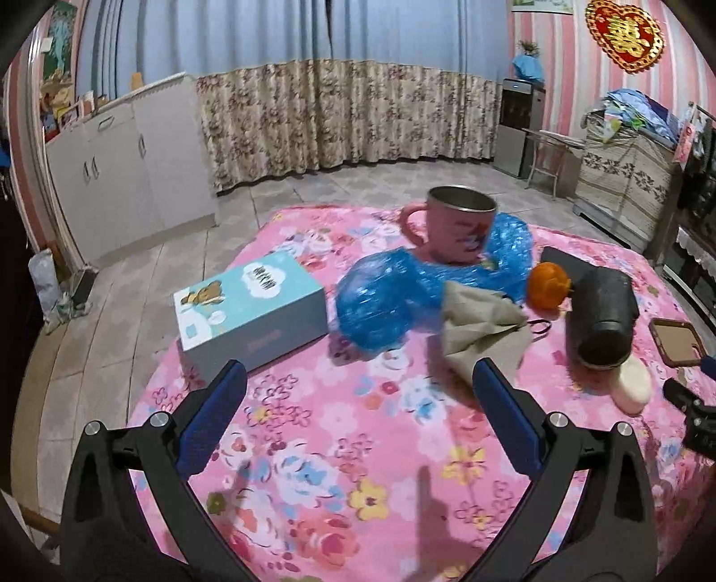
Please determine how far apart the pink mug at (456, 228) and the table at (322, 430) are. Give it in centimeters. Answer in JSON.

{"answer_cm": 21.4}

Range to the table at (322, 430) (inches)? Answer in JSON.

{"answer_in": 6.2}

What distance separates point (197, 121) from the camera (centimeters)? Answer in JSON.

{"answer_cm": 110.3}

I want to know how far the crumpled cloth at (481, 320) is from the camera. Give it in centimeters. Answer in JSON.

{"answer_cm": 17.4}

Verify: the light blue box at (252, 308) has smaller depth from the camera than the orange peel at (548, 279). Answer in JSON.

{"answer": true}

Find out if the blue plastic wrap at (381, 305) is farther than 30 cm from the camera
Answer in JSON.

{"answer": false}

